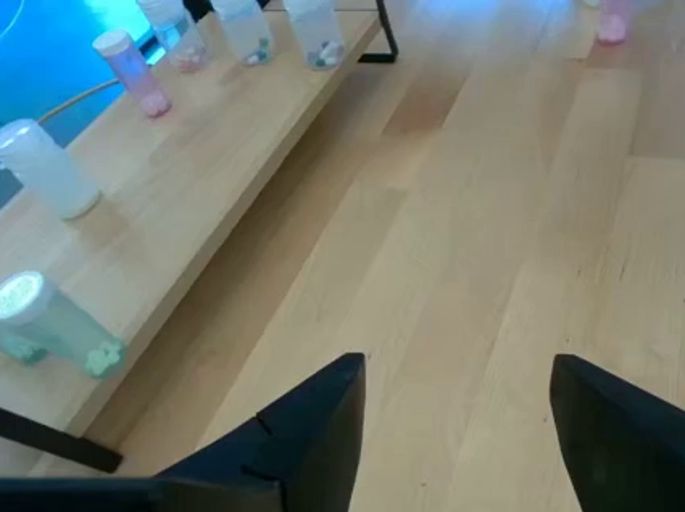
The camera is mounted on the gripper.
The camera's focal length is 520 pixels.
How wide does the hand have to open to take the white bottle at column 24, row 147, in inches? Just the number. Answer: 1.3
